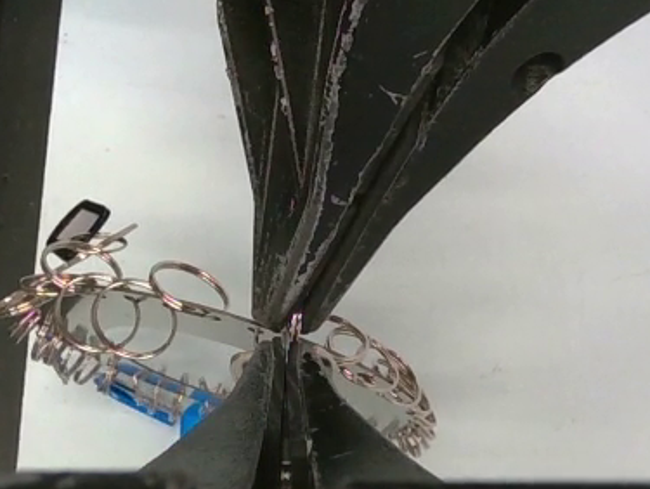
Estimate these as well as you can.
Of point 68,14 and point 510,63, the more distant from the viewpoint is point 68,14.
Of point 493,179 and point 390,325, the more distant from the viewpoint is point 493,179.
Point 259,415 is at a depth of 9.8 cm.
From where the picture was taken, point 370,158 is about 14.2 cm away.
